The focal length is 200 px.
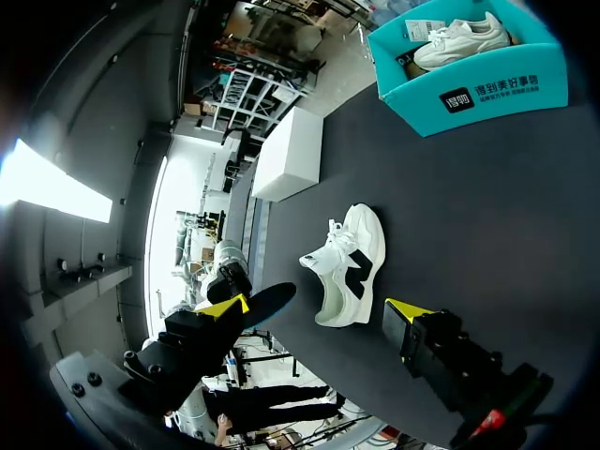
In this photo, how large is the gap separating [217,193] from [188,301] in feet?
8.840

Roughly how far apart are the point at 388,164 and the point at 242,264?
1.513 feet

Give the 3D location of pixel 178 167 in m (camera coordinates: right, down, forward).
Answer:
(-3.286, -1.541, 3.780)

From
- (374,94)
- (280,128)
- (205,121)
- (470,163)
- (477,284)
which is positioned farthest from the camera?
(205,121)

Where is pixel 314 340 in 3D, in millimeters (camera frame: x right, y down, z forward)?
(2, 367, 584)

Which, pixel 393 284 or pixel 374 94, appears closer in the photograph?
pixel 393 284

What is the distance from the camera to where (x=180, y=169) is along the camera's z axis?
3.804m

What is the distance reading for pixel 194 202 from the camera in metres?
3.956

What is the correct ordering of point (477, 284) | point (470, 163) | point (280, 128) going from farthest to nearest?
1. point (280, 128)
2. point (470, 163)
3. point (477, 284)

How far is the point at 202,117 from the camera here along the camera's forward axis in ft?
12.799

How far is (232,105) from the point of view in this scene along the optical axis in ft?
10.462

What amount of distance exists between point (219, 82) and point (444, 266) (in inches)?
154.88

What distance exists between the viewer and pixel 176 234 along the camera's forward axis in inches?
57.27

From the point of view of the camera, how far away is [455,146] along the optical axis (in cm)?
29.2

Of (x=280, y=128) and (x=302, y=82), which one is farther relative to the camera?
(x=302, y=82)

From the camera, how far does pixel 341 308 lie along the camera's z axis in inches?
16.09

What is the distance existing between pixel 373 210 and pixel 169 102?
16.188 ft

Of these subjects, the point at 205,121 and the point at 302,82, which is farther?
the point at 205,121

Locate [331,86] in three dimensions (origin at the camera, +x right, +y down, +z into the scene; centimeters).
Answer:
(25.1, -207.5, 227.8)

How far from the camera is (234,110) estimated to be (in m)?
3.612

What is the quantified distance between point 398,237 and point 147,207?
5028 millimetres

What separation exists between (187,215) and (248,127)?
3.552 meters

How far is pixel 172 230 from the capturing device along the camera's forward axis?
147.04 inches
